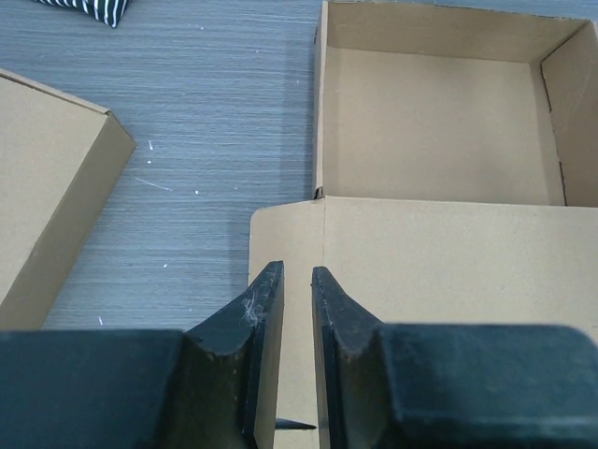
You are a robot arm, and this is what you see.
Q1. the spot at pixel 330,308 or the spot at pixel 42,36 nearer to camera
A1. the spot at pixel 330,308

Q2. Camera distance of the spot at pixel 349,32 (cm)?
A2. roughly 36.6 cm

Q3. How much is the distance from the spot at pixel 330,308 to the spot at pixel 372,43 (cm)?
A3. roughly 36.3 cm

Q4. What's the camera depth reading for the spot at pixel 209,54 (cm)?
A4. roughly 38.1 cm

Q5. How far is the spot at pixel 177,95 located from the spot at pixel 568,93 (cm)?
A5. roughly 39.3 cm

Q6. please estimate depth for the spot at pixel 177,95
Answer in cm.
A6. roughly 36.7 cm

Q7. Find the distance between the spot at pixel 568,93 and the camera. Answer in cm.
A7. roughly 36.2 cm

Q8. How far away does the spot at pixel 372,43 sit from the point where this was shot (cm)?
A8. roughly 38.2 cm

